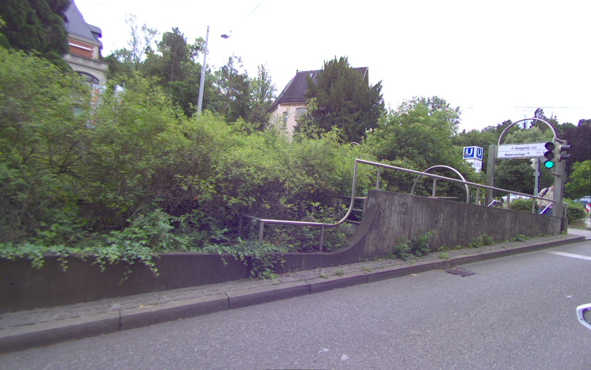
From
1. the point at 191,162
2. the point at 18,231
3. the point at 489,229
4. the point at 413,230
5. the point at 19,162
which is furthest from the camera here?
the point at 489,229

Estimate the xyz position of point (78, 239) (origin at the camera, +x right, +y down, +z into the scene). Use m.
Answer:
(-3.42, 0.78, 4.74)

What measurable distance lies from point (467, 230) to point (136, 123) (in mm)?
7583

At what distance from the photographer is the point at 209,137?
5579 mm

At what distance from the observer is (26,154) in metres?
4.39

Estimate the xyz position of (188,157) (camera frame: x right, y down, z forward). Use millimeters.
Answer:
(-1959, -518, 5428)

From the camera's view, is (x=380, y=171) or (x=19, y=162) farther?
(x=380, y=171)

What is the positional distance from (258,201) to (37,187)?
3.02 meters

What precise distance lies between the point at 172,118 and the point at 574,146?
83279mm

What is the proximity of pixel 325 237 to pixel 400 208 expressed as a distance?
1.68 meters

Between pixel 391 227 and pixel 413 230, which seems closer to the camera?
pixel 391 227

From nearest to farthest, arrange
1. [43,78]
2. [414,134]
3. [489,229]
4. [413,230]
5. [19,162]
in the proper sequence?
[19,162], [43,78], [413,230], [489,229], [414,134]

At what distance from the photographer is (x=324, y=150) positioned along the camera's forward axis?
619 cm

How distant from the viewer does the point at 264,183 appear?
6.54 metres

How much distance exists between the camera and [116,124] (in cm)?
468

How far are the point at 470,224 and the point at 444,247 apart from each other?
1217 millimetres

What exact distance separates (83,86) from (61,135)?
82cm

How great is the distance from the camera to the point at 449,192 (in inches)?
442

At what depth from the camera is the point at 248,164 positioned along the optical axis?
5057mm

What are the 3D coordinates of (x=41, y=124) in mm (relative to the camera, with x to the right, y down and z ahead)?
(-3346, -794, 3963)

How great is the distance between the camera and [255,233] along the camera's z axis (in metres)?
5.49

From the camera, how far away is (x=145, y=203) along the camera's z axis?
14.5ft

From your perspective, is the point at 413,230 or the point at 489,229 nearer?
the point at 413,230
